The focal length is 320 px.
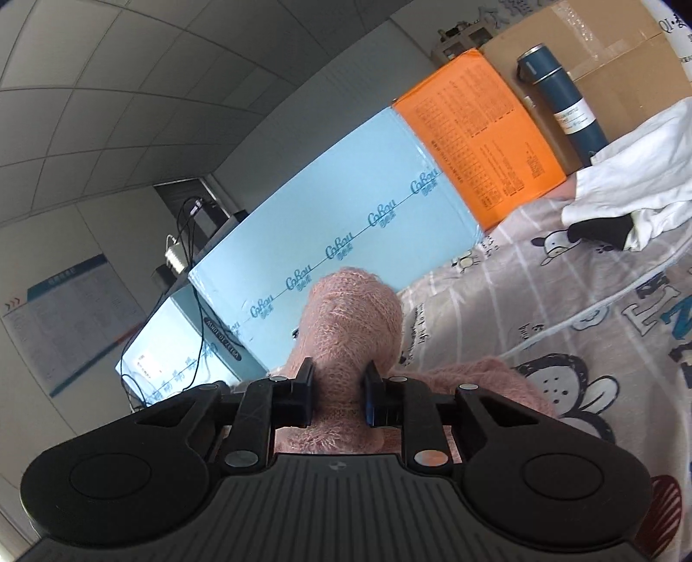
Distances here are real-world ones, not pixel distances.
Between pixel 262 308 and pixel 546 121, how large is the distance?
1.973ft

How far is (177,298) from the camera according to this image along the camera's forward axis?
600mm

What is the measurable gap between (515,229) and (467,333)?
0.700 feet

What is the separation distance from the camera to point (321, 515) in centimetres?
4.2

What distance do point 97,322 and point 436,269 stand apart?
2514 millimetres

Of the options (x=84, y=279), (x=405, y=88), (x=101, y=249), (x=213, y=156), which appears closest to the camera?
(x=84, y=279)

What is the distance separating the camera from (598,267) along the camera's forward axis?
8.57 inches

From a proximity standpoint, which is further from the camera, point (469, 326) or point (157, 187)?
point (157, 187)

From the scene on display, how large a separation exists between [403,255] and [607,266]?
1.085 ft

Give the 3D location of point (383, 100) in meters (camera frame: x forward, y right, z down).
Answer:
(3.466, 0.599, -2.301)

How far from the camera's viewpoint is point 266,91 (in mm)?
3225

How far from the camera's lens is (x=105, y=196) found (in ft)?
8.491

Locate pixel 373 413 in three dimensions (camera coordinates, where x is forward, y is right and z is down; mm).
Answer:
(96, 12, 39)

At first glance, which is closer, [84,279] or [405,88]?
[84,279]

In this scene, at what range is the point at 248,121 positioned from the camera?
365.5 centimetres

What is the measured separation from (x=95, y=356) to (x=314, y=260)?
224.3cm

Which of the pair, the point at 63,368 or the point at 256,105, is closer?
the point at 63,368

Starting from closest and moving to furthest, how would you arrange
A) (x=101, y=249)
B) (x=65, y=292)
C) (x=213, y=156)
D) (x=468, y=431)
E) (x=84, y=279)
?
(x=468, y=431) < (x=65, y=292) < (x=84, y=279) < (x=101, y=249) < (x=213, y=156)

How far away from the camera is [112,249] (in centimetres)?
242.5

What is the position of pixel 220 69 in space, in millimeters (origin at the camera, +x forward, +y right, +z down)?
(2261, -1011, -1936)

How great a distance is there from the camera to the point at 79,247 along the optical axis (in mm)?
2123

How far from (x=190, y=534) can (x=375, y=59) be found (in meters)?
4.379

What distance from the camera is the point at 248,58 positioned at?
2.378m
